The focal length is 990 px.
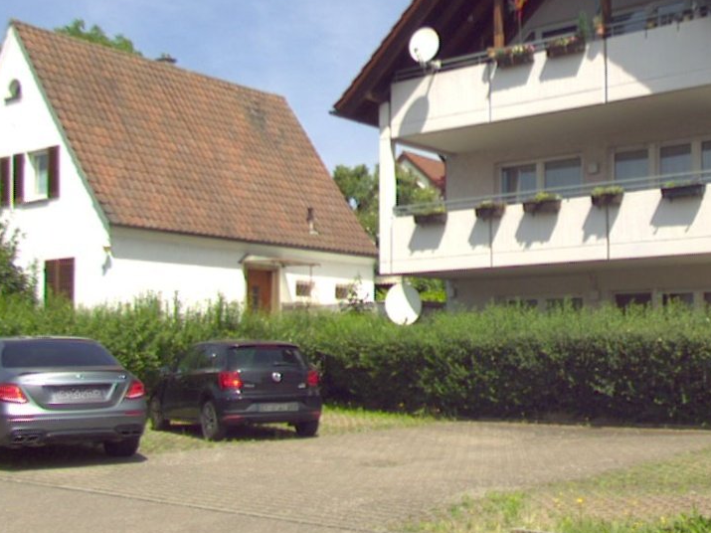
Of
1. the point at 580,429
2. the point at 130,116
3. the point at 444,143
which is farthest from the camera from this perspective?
the point at 130,116

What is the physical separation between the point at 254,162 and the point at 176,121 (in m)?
2.45

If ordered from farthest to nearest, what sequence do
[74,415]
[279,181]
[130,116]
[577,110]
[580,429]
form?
[279,181], [130,116], [577,110], [580,429], [74,415]

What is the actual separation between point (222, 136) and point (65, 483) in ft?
66.0

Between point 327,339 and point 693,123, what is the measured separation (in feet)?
27.9

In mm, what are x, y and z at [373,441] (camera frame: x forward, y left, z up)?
(14759, -289, -2520)

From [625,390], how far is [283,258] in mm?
13735

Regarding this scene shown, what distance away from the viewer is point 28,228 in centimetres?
2584

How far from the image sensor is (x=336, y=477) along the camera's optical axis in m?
10.9

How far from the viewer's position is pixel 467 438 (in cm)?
1496

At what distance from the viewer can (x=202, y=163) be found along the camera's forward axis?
91.3 feet

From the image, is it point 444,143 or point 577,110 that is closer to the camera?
point 577,110

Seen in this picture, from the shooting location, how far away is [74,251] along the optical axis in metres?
24.5

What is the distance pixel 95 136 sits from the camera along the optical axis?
2551 cm

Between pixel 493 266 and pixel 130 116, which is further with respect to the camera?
pixel 130 116

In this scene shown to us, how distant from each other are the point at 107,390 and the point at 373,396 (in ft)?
29.6

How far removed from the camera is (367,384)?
2023 centimetres

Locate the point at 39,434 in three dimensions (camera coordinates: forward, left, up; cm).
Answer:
(1117, 336, -177)

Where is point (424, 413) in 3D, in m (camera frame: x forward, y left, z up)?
(19.15, -1.35, -2.77)

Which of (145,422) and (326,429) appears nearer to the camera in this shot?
(145,422)

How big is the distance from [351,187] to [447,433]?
1086 inches

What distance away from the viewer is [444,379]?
17949mm

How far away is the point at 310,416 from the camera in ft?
46.4
